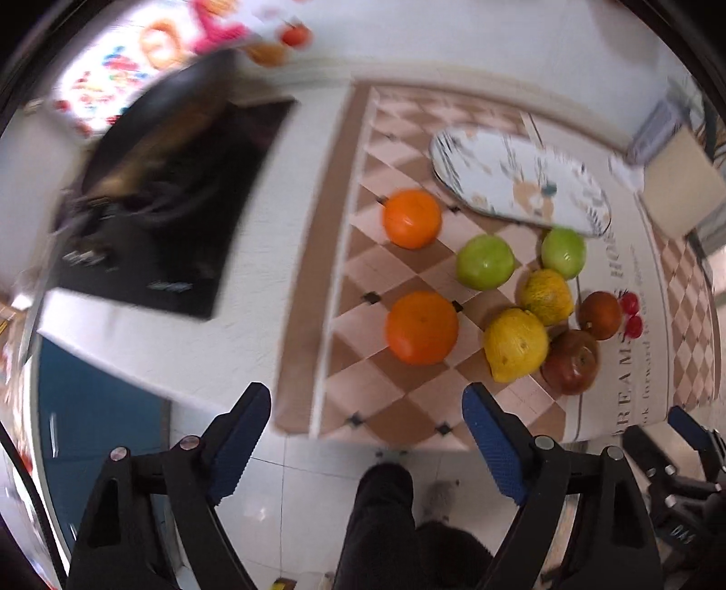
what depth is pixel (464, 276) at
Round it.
10 inches
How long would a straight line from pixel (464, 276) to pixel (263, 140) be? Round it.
15 inches
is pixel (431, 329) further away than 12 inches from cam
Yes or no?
No
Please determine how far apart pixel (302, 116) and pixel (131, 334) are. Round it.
17 inches
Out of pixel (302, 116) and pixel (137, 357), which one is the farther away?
Pixel (302, 116)
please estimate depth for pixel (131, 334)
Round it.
12 inches
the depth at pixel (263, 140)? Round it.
15 inches
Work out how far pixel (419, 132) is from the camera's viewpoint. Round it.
14 inches
